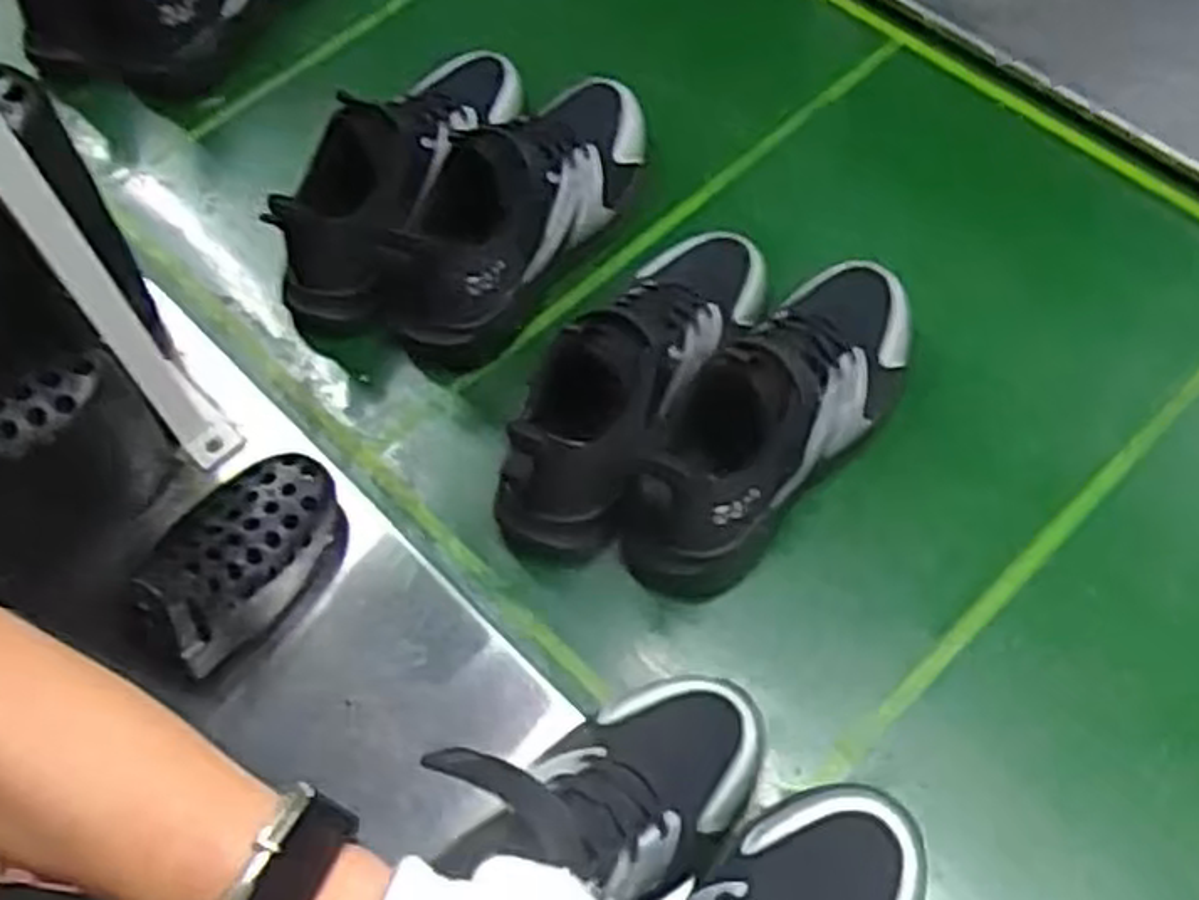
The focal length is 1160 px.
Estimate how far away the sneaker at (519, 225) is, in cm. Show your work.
Opposite edges: (621, 81), (399, 342)
True size parallel to the image plane ≈ 23.2 cm
Size in the image = √((621 − 399)² + (342 − 81)²) = 343 px
Distance from the camera = focal length × true size ÷ size in the image = 1160 × 23.2 ÷ 343 = 78.5 cm
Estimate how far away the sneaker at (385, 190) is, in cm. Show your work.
Opposite edges: (489, 51), (297, 328)
True size parallel to the image plane ≈ 23.8 cm
Size in the image = √((489 − 297)² + (328 − 51)²) = 337 px
Distance from the camera = focal length × true size ÷ size in the image = 1160 × 23.8 ÷ 337 = 81.9 cm
